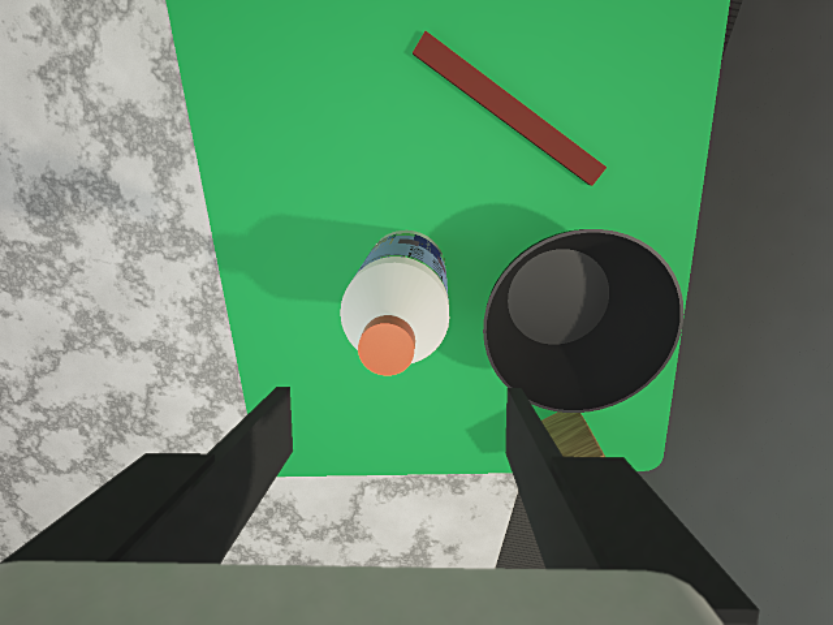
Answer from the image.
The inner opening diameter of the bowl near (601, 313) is 14 centimeters.
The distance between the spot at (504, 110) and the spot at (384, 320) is 21 centimeters.
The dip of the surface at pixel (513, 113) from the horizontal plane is 0 degrees.
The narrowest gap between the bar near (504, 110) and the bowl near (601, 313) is 4 centimeters.
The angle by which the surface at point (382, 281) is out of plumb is 32 degrees.
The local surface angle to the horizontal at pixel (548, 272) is 0 degrees.
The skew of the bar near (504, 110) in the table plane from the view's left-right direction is 34 degrees.
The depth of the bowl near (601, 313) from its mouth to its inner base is 7 centimeters.
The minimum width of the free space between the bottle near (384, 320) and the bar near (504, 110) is 11 centimeters.
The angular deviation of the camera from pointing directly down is 19 degrees.
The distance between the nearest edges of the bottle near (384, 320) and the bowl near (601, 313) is 3 centimeters.
